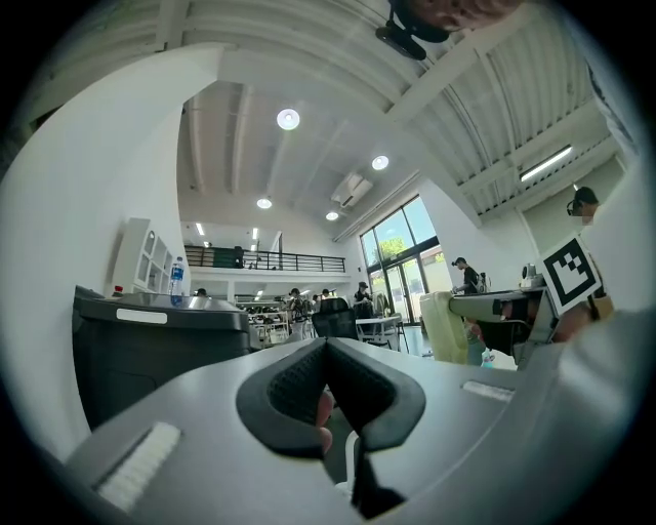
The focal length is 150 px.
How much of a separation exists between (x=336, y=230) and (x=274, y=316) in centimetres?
469.3

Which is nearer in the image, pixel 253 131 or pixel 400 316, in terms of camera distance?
pixel 400 316

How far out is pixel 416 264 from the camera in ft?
15.93

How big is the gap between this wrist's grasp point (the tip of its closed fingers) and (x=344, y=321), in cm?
164.3

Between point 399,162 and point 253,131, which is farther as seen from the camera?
point 399,162

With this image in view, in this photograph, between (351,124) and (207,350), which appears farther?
(351,124)

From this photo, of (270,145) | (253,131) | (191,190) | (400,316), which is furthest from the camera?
(191,190)

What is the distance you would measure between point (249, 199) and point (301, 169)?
2.36 m

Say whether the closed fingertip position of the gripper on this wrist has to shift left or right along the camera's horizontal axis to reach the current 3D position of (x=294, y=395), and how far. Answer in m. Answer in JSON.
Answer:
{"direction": "left", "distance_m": 0.026}

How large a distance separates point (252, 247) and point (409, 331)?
19.970 feet

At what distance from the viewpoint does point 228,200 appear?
488.0 centimetres

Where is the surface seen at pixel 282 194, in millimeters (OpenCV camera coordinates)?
(-1714, -2543, 5408)

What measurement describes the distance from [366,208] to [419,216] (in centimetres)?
201.0

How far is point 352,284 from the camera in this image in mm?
6845

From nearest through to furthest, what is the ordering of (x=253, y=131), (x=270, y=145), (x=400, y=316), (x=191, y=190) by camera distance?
(x=400, y=316) < (x=253, y=131) < (x=270, y=145) < (x=191, y=190)

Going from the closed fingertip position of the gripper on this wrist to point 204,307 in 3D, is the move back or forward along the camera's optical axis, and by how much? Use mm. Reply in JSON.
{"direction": "forward", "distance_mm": 194}

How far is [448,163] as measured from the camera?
1.58m

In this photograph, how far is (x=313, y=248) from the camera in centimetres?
669.3

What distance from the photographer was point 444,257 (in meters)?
3.78

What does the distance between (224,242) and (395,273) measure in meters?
6.38

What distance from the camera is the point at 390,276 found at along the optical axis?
18.595 feet

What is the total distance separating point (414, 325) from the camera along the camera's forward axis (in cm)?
452.3

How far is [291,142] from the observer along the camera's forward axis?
12.089ft

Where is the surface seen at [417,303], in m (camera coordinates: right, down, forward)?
(3.001, 1.383, 4.657)

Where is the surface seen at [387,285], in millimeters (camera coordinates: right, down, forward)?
(2305, 916, 5675)

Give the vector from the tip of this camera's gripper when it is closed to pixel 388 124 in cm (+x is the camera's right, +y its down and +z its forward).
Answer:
(51.9, -124.3, 91.1)

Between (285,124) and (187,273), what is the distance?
380.2cm
